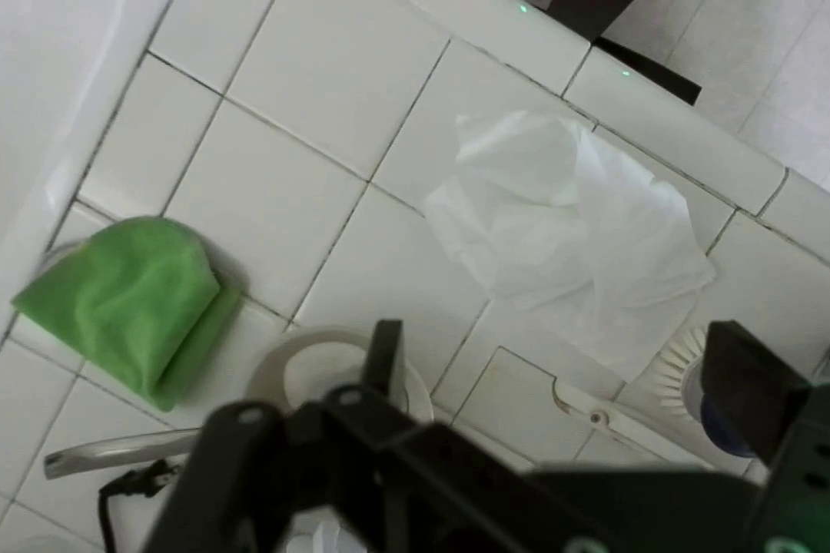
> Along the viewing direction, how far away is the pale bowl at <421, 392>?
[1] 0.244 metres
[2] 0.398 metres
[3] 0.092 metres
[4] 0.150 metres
2
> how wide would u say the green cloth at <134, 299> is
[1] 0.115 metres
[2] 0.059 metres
1
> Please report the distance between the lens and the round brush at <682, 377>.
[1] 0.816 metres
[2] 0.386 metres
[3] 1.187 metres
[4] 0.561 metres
2
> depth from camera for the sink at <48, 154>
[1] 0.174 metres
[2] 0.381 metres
2
